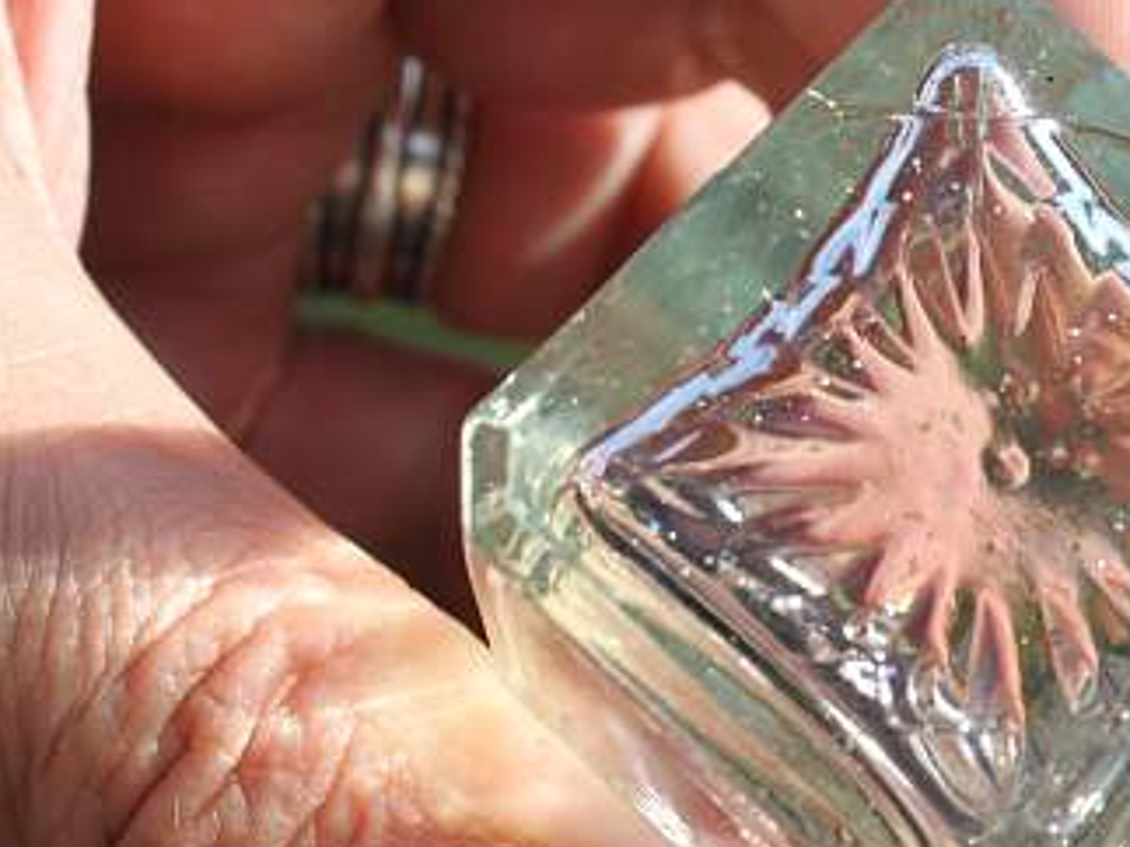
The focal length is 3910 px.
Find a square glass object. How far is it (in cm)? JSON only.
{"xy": [970, 523], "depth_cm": 16.6}
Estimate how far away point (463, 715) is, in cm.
17.4
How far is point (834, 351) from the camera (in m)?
0.172
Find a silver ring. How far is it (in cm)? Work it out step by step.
Position in the image: (393, 194)
Edge pixels: (351, 295), (442, 82)
Span in the image = sqrt((442 - 351)^2 + (295 - 82)^2) = 232 px
True span: about 1.6 cm
Distance from the camera = focal length * true span / span in the image = 3910 * 1.6 / 232 = 27.0 cm
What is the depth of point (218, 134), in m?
0.252
